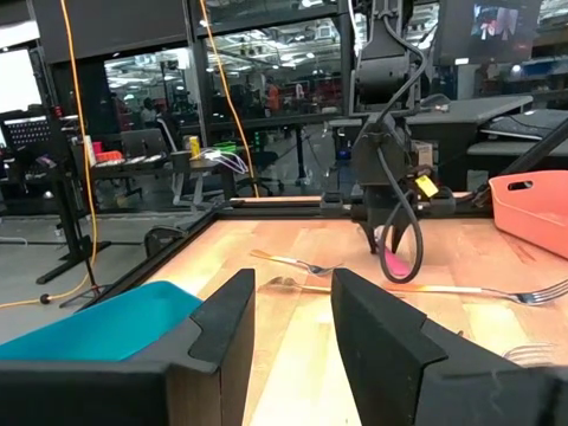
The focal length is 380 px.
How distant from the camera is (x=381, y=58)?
48.9 centimetres

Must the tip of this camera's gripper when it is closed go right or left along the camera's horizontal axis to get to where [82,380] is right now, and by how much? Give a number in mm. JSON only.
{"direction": "left", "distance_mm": 21}

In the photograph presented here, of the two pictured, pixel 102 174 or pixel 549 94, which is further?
pixel 549 94

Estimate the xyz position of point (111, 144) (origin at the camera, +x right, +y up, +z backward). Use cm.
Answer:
(-129.1, 50.9, -278.0)

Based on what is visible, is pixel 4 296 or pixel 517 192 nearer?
pixel 517 192

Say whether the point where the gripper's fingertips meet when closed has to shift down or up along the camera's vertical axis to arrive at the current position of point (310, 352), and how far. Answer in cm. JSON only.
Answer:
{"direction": "down", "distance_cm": 11.8}

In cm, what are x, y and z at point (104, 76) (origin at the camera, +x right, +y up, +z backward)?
(-169.0, 128.7, -348.9)

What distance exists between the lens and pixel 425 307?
44.6 cm

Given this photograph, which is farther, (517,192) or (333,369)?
(517,192)

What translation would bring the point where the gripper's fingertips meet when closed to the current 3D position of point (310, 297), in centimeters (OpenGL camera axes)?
(3.0, -8.6, -37.6)

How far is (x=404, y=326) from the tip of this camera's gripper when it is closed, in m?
0.04

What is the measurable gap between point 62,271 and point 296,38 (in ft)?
9.00

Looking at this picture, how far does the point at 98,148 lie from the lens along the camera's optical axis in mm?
2546

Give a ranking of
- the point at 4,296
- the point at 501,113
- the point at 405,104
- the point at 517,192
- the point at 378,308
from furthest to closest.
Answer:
the point at 4,296, the point at 501,113, the point at 517,192, the point at 405,104, the point at 378,308

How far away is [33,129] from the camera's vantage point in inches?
84.09

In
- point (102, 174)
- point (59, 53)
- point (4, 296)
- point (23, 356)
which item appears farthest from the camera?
point (59, 53)

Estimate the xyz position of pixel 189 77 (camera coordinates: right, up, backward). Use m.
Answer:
(-0.871, 1.248, -3.480)

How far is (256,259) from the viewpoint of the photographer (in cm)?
60.7

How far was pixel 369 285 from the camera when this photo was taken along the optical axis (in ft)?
0.30

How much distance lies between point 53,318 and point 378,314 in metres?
2.50

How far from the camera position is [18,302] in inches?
92.12

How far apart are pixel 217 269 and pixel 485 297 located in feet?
1.19

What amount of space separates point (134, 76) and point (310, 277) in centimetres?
354.9

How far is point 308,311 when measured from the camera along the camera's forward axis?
17.93 inches

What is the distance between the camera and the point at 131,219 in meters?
3.78

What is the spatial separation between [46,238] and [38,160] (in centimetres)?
161.9

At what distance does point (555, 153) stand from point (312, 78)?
9.266 feet
